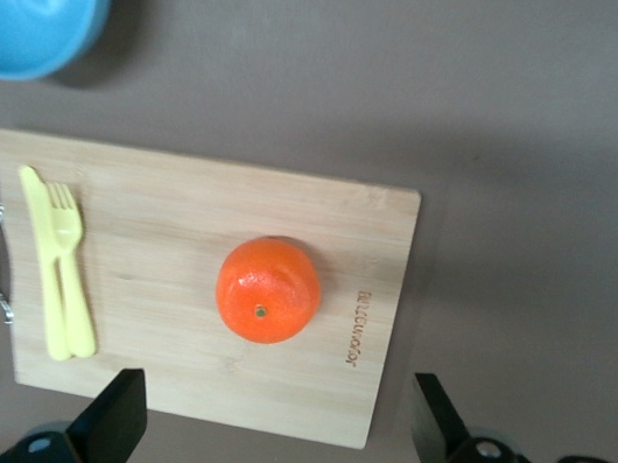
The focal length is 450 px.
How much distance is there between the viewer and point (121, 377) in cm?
14.4

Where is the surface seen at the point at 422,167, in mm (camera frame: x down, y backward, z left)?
(-48, -336, -84)

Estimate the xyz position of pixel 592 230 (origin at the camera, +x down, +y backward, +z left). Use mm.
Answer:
(-1, -339, -214)

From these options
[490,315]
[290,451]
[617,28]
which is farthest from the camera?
[290,451]

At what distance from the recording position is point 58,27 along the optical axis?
0.31 m

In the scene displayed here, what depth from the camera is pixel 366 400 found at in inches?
15.37

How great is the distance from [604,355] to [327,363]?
0.749 feet

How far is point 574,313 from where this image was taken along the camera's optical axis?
0.36m

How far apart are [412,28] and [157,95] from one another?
0.19 m

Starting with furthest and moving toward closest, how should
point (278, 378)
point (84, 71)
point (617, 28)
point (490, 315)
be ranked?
point (278, 378), point (490, 315), point (84, 71), point (617, 28)

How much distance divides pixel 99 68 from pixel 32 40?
45 millimetres

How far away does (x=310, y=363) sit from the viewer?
0.38 metres

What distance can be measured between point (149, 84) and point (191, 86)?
0.03m

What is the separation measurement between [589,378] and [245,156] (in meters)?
0.34

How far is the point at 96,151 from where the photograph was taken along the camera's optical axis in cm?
34.3

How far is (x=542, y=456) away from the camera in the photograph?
406mm

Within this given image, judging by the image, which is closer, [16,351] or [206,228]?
[206,228]

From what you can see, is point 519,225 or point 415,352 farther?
point 415,352

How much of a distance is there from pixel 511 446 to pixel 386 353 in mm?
146

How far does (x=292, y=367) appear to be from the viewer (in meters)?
0.39

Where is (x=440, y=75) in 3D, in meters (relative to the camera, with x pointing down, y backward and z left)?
(-0.109, -0.314, -0.092)

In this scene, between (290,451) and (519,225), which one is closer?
(519,225)

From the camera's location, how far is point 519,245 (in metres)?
0.35
